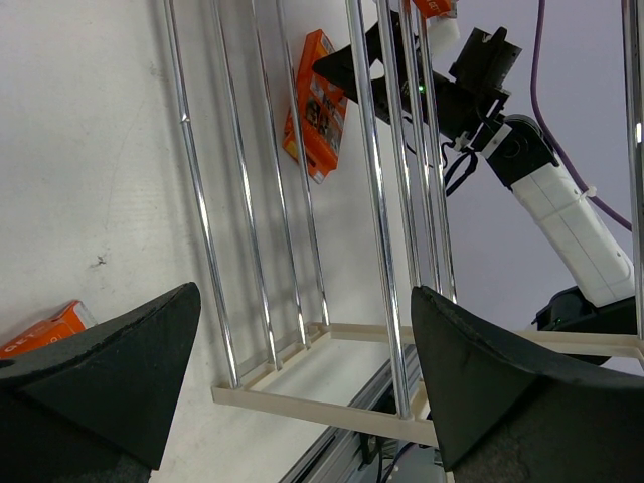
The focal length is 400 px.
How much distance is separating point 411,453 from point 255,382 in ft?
1.820

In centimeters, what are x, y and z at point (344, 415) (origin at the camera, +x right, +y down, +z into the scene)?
(1.9, 12.8, 30.0)

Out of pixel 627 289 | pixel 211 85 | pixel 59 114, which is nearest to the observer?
pixel 59 114

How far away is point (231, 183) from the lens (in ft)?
1.353

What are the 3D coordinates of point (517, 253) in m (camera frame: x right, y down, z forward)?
(0.427, 0.015, 0.851)

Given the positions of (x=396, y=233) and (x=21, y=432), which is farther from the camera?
(x=396, y=233)

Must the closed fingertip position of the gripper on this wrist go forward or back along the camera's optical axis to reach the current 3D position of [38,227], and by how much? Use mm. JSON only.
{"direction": "forward", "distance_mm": 106}

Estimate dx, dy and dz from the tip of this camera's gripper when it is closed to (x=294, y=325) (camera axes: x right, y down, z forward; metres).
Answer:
(-0.027, 0.082, 0.343)

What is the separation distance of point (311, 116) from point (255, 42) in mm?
108

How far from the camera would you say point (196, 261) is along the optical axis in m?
0.366

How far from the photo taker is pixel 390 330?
0.277 metres

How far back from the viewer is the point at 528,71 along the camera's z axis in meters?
0.782

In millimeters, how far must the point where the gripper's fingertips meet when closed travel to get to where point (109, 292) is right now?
210

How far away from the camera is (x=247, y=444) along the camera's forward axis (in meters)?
0.408

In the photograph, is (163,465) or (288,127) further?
(288,127)

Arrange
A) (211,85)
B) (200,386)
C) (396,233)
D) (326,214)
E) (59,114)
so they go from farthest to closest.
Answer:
(396,233) → (326,214) → (211,85) → (200,386) → (59,114)

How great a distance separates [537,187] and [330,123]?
27.7 centimetres

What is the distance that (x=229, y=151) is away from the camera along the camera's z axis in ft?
1.358

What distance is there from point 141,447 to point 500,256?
886mm

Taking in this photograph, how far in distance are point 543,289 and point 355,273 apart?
463mm

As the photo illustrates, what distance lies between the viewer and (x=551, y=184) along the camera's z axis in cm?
43.5

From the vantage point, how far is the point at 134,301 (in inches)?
12.20

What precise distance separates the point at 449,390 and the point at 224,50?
397 mm

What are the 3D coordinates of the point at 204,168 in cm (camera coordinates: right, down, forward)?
(-11.1, -7.5, 38.2)

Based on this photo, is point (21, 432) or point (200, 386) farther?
point (200, 386)

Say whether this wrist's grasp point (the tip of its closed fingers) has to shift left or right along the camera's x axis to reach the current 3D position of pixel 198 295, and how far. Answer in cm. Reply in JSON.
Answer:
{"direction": "left", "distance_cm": 4.1}

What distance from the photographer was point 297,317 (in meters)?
0.479
